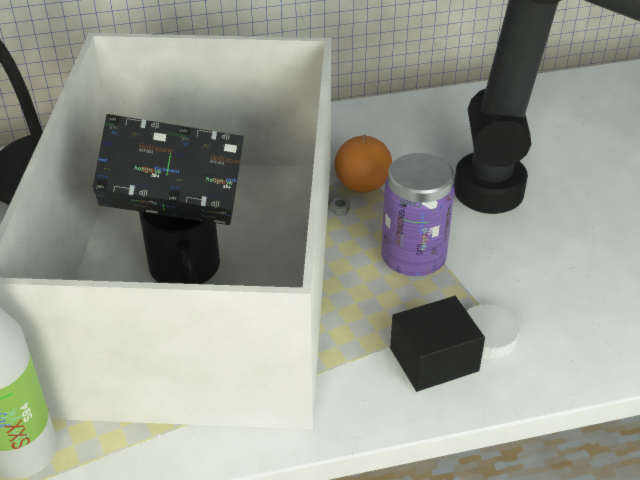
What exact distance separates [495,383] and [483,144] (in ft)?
0.86

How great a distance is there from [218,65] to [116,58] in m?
0.11

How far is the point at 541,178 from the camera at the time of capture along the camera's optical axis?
1086mm

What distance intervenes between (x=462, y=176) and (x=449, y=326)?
0.792 feet

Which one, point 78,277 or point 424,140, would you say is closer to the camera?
point 78,277

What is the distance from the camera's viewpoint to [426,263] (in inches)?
37.29

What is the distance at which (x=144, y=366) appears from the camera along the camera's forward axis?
77.7 cm

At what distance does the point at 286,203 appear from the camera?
3.440ft

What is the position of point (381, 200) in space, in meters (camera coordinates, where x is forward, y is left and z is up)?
(1.057, -0.070, 0.045)

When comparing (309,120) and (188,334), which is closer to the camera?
(188,334)

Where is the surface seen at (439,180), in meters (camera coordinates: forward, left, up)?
(0.899, -0.115, 0.057)

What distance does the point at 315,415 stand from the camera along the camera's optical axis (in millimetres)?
836

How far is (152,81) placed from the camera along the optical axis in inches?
40.57

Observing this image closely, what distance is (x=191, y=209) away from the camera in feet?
2.87

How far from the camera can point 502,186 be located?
1.02 meters

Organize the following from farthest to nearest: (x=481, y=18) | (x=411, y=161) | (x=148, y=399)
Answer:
(x=481, y=18), (x=411, y=161), (x=148, y=399)

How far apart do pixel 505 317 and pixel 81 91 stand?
19.09 inches

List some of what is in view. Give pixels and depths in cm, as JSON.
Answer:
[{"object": "nut", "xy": [340, 206], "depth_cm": 104.9}, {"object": "box", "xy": [436, 343], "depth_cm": 83.3}]
